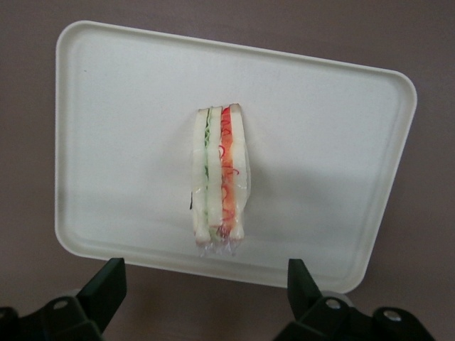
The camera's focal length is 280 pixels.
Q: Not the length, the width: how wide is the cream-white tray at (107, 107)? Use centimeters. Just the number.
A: 27.1
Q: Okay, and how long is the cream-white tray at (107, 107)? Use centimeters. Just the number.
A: 38.3
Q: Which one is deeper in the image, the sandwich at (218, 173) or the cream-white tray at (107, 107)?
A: cream-white tray
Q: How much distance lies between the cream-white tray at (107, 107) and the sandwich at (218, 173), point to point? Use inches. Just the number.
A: 6.1
